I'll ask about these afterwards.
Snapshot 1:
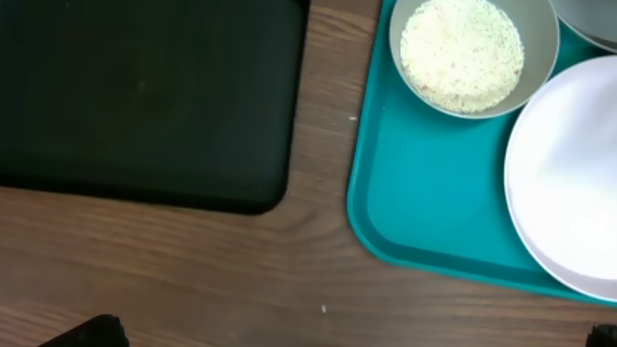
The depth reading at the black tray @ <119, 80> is 0.403 m.
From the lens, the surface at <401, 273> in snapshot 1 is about 0.373 m away.
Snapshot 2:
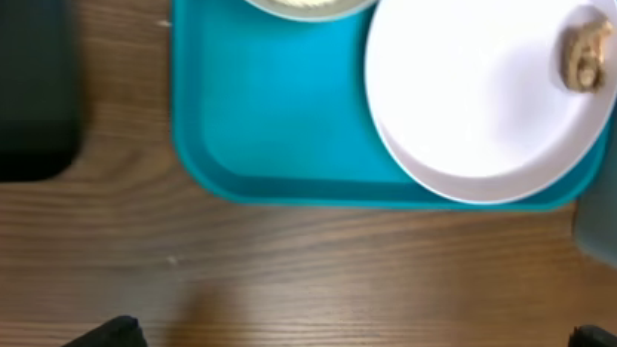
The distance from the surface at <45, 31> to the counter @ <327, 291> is 0.242 m.
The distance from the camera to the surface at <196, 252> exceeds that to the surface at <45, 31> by 0.045 m.
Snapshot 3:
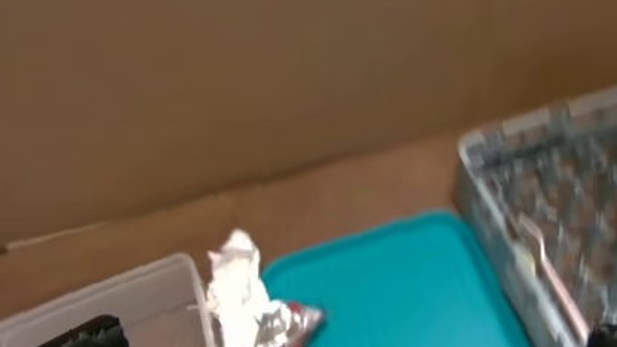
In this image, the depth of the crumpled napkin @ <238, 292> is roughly 0.616 m.
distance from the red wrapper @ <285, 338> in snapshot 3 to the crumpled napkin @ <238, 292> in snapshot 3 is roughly 0.084 m
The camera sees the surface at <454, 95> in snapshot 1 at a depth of 0.360 m.
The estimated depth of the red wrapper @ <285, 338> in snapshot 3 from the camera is 0.584 m.
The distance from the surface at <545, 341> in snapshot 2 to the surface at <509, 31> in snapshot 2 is 0.259 m.
